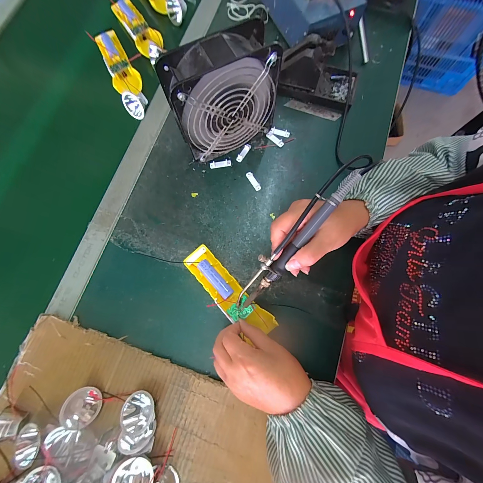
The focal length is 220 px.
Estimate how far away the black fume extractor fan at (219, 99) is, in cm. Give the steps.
Edge pixels: (166, 100), (282, 49)
True size across the view ≈ 18.8 cm
Size in pixels = sqrt((282 - 166)^2 + (100 - 49)^2) = 127 px
Depth = focal length * true size / size in pixels = 220 * 18.8 / 127 = 32.6 cm
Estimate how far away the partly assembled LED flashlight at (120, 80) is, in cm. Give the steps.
Edge pixels: (98, 34), (144, 116)
True size across the view ≈ 18.3 cm
Size in pixels = sqrt((144 - 98)^2 + (116 - 34)^2) = 94 px
Depth = focal length * true size / size in pixels = 220 * 18.3 / 94 = 42.8 cm
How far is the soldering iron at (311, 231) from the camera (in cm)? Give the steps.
Edge pixels: (366, 155), (238, 306)
True size across the view ≈ 22.7 cm
Size in pixels = sqrt((366 - 238)^2 + (306 - 155)^2) = 198 px
Depth = focal length * true size / size in pixels = 220 * 22.7 / 198 = 25.2 cm
